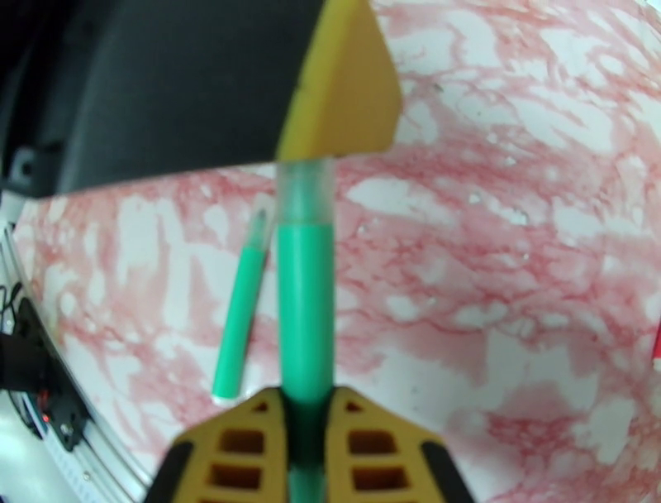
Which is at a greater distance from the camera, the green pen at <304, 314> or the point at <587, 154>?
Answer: the point at <587, 154>
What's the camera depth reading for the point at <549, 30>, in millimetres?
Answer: 197 millimeters
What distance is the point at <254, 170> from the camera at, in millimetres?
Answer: 238 millimeters
